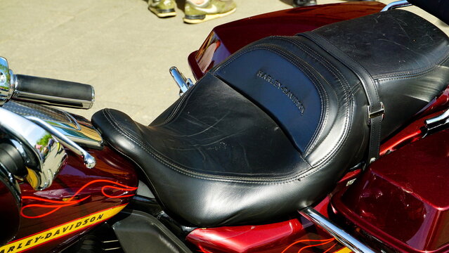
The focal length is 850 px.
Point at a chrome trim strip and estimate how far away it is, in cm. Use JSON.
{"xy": [53, 100], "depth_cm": 146.1}
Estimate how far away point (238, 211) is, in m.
1.604
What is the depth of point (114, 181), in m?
1.573
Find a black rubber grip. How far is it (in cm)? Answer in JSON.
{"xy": [53, 89], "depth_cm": 145.5}
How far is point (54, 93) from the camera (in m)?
1.457
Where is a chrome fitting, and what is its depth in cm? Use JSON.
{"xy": [181, 81], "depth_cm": 213.0}
